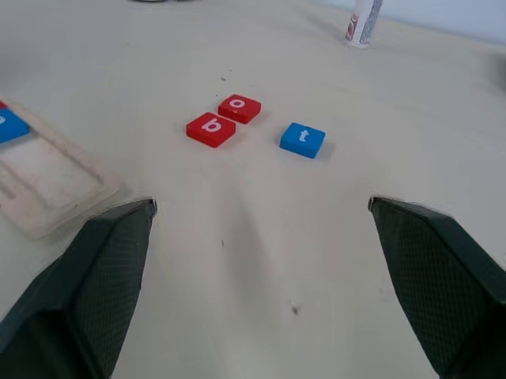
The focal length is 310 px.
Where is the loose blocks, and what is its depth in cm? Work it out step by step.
Pixel: (237, 109)
Edge pixels: (222, 103), (257, 114)
Apparent size = sqrt((257 - 222)^2 + (114 - 103)^2) = 37 px
True size ≈ 3.6 cm
Distance = focal length * true size / apparent size = 310 * 3.6 / 37 = 30.2 cm
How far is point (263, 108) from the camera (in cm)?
32.7
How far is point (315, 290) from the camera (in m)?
0.173
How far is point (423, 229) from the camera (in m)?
0.074
